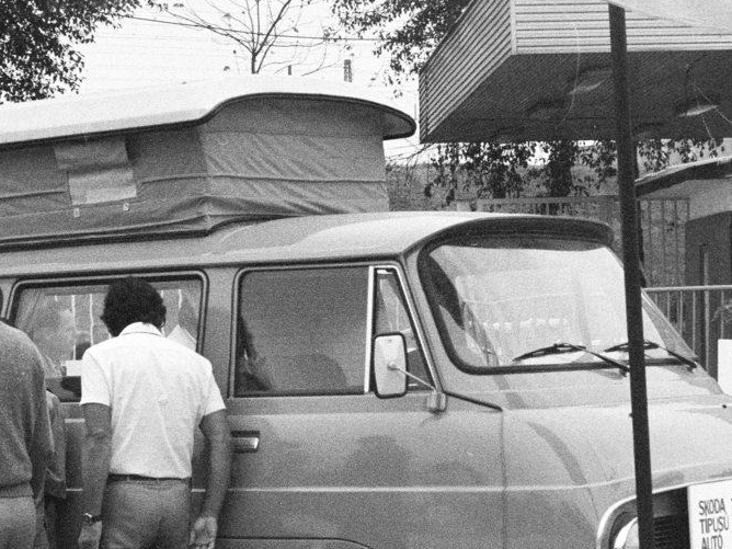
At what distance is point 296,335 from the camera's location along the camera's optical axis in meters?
7.33

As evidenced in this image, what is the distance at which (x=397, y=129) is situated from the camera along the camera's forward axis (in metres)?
8.74

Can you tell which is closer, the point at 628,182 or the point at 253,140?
the point at 628,182

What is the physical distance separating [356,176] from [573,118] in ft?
52.4

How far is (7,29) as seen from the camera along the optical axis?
86.4ft

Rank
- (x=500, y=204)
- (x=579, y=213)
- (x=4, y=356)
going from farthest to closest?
1. (x=579, y=213)
2. (x=500, y=204)
3. (x=4, y=356)

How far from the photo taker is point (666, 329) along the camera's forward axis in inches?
318

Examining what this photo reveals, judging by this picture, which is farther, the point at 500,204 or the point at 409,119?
the point at 500,204

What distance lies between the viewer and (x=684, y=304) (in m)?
14.0

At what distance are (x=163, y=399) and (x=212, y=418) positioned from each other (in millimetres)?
282

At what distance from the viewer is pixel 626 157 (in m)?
6.29

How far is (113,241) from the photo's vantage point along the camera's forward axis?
8.02 metres

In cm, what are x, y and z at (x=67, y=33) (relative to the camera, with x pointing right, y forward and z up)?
(-430, 2733, 346)

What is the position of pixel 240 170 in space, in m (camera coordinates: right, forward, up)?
(-0.52, 7.81, 0.43)

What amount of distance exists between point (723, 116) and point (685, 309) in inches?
276

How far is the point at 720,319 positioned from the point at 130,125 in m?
6.71

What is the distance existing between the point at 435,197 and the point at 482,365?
29.9 metres

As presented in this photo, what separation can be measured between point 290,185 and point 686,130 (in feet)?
61.6

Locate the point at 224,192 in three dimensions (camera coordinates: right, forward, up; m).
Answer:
(-0.58, 7.74, 0.34)

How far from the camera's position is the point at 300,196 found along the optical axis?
26.6 feet

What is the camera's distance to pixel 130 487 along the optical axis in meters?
6.78

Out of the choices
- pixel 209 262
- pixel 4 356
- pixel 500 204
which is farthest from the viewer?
pixel 500 204

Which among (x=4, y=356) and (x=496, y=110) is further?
(x=496, y=110)
